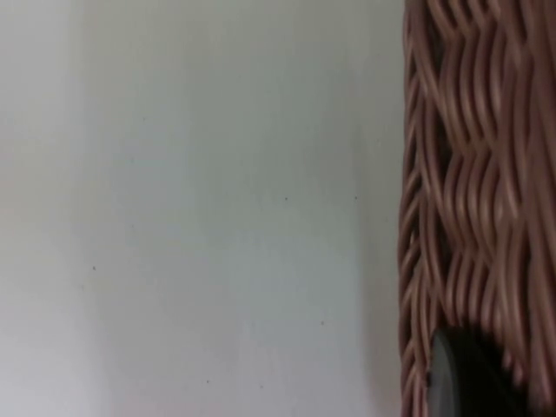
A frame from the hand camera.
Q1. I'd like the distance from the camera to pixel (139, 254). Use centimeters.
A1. Maybe 21.8 centimeters.

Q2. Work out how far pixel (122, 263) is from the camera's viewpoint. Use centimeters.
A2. I'd say 21.6 centimeters.

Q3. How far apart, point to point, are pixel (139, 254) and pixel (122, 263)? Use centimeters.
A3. It's about 0.7 centimeters.

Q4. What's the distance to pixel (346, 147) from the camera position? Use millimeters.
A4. Around 247 millimeters.

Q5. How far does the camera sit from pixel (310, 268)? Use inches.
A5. About 9.6 inches from the camera.

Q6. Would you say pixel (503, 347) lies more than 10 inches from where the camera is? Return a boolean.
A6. False

